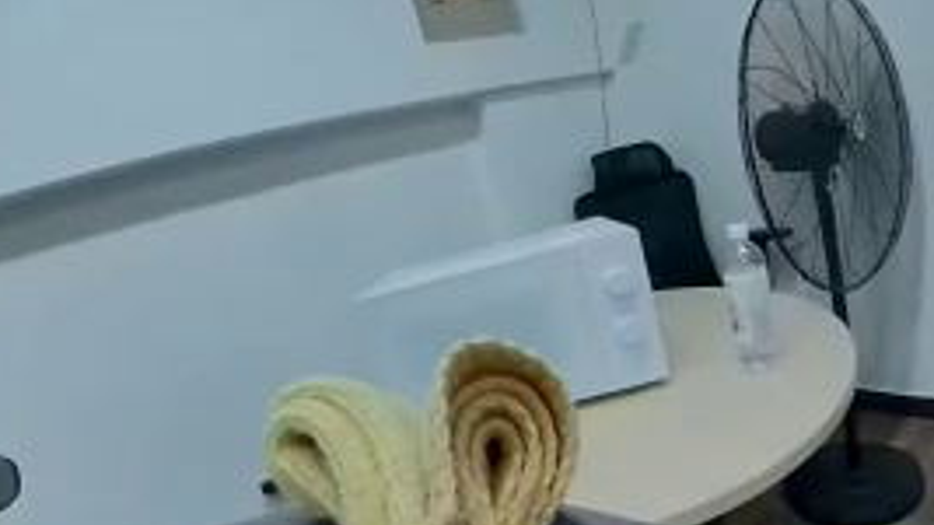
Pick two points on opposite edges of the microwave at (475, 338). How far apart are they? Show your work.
Actual span ~ 44.0 cm
Endpoints: (376, 363), (651, 294)
Span in pixels = sqrt((651 - 376)**2 + (363 - 294)**2) = 284 px
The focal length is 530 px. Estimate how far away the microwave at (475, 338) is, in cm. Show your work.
Distance from the camera = focal length * actual span / span in pixels = 530 * 44.0 / 284 = 82.1 cm
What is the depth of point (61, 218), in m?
1.356
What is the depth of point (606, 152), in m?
2.018
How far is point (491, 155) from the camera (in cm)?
193.7
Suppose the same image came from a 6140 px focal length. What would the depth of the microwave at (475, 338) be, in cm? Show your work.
Distance from the camera = focal length * actual span / span in pixels = 6140 * 44.0 / 284 = 951.3 cm
